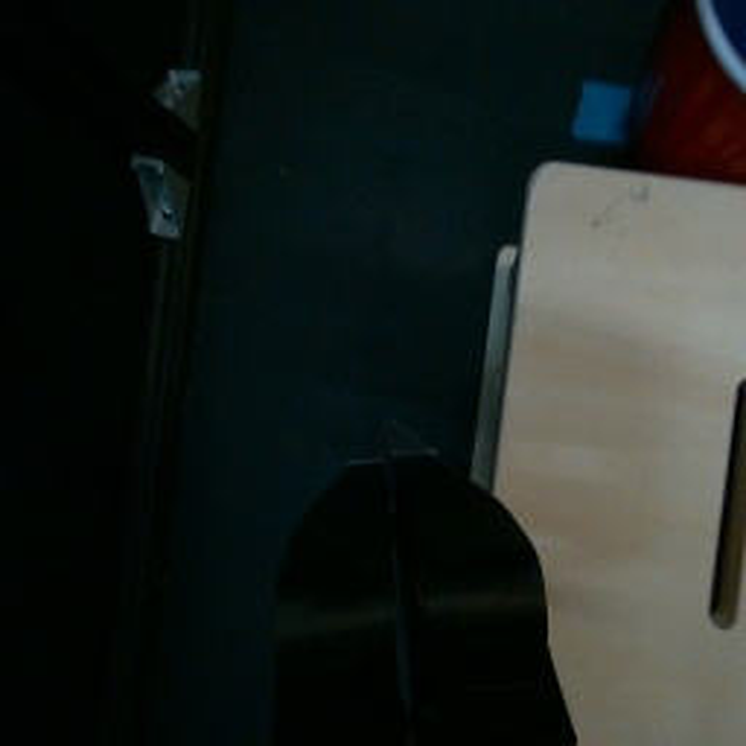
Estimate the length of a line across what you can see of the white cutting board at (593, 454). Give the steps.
True span ≈ 7.9 cm
Edges: (499, 454), (727, 454)
Span in the image = 727 − 499 = 228 px
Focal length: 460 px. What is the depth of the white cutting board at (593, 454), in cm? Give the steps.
Depth = focal length × true span ÷ span in the image = 460 × 7.9 ÷ 228 = 15.9 cm
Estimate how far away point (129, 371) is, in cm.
30.0
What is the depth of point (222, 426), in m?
0.32
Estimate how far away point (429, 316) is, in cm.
29.9
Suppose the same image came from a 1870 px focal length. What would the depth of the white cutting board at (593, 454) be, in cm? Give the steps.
Depth = focal length × true span ÷ span in the image = 1870 × 7.9 ÷ 228 = 64.8 cm
